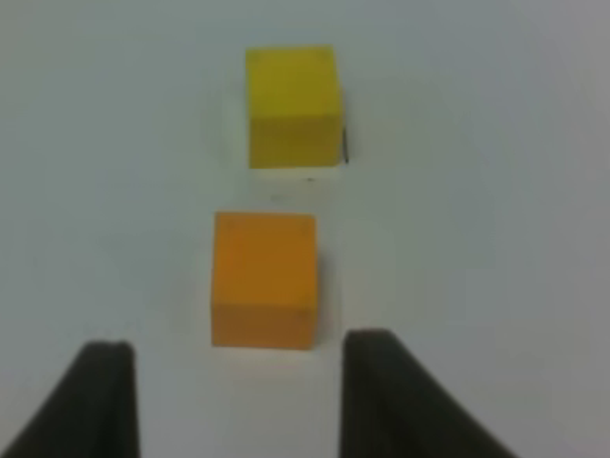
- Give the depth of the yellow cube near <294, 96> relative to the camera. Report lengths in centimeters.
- Measured from the camera, the yellow cube near <294, 96> is 41.2 cm away.
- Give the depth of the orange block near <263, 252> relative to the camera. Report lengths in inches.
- In this image, the depth of the orange block near <263, 252> is roughly 14.4 in.
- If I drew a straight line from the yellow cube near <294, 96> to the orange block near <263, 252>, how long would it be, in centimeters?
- The straight-line distance between the yellow cube near <294, 96> and the orange block near <263, 252> is 8.0 cm.
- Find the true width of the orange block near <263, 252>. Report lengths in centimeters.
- Width-wise, the orange block near <263, 252> comes in at 3.9 cm.
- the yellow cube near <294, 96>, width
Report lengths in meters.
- To grasp the yellow cube near <294, 96>, the gripper must open about 0.041 m.
